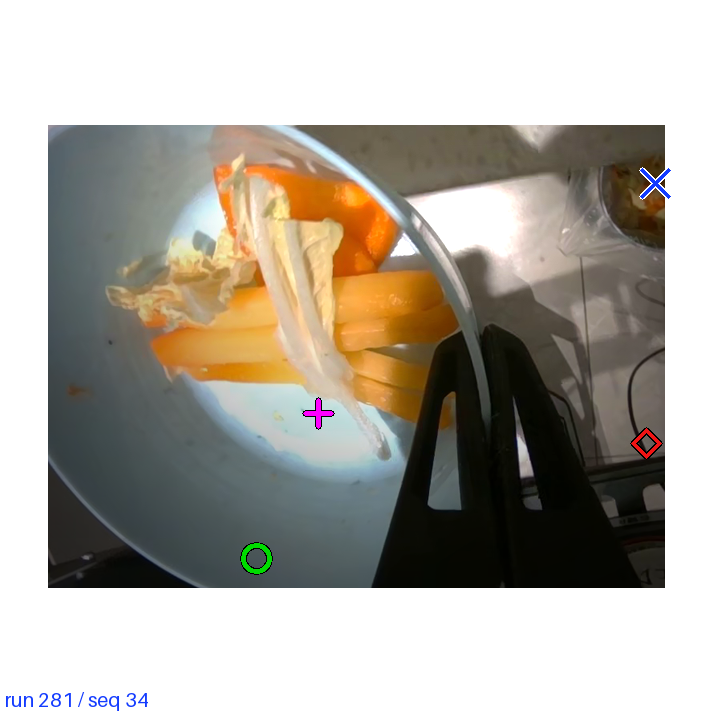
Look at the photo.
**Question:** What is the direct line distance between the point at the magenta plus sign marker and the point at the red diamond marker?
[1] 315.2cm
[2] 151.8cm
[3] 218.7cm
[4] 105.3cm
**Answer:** 4

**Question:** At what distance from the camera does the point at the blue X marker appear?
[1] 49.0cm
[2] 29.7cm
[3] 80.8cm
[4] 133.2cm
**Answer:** 3

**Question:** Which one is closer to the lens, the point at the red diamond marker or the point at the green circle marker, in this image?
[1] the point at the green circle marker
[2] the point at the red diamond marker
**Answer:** 1

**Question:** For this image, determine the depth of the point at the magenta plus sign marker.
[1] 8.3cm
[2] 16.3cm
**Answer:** 2

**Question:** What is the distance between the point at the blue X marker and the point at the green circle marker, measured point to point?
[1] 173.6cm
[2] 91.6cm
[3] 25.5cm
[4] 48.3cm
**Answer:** 2

